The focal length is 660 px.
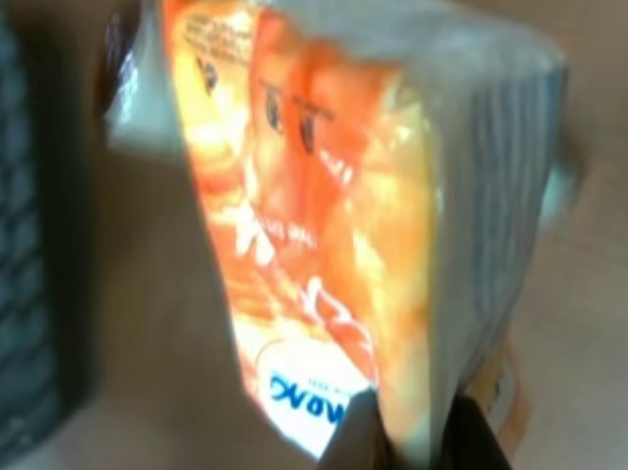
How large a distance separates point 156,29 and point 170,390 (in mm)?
310

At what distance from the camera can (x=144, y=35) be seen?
0.287m

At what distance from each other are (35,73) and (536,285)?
0.401 metres

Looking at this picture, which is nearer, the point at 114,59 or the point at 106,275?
the point at 114,59

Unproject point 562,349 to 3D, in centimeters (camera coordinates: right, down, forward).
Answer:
(10.8, 5.0, 27.5)

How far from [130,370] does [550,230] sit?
1.286 feet

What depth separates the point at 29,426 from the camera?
0.557 meters

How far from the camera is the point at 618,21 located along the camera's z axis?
0.228 m

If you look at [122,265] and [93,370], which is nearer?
[122,265]

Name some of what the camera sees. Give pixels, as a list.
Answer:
- orange packet (348, 174)

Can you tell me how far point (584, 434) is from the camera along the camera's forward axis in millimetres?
275

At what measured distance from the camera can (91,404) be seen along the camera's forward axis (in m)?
0.618

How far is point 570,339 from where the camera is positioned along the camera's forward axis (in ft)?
0.888

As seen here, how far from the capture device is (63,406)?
1.928ft

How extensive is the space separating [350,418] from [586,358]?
21.5 cm

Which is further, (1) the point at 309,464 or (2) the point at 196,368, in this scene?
(2) the point at 196,368

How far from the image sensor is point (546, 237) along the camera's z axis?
0.881 ft

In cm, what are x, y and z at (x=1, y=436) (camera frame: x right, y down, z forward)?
(-22.6, 14.8, 53.9)
